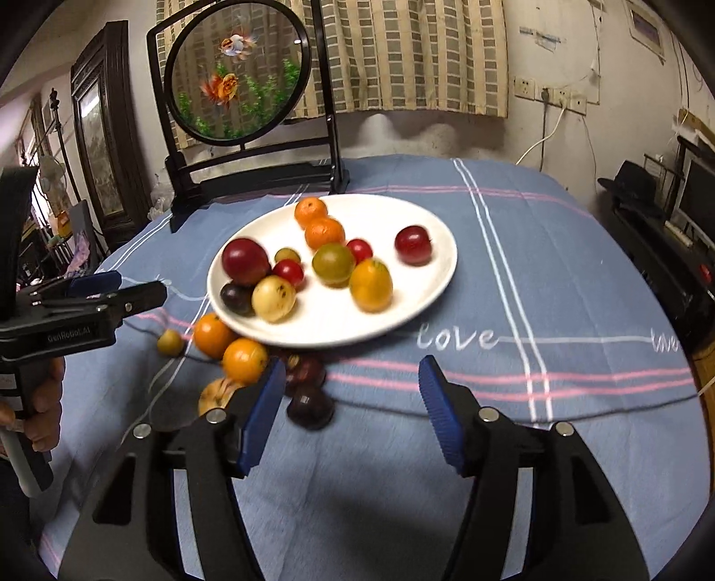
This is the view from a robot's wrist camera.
**Kindly provide the distance between the yellow-orange fruit at (371, 284) and the black-framed round goldfish screen at (237, 74). Measure in mm. Return JSON.**
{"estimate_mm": 434}

**the yellow-orange fruit at (371, 284), width
Measure in mm. Return JSON.**
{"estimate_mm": 36}

**Estimate the distance from the camera to the small yellow fruit at (170, 342). Measure in mm. Return JSON.**
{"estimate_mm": 214}

**I'd like to know which is nearer the camera: the yellow-orange fruit at (371, 284) or the black-framed round goldfish screen at (237, 74). Return JSON.**
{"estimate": "yellow-orange fruit"}

**Looking at this photo, what's the depth of the large dark red plum at (245, 262), in mm? Return JSON.**
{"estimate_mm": 207}

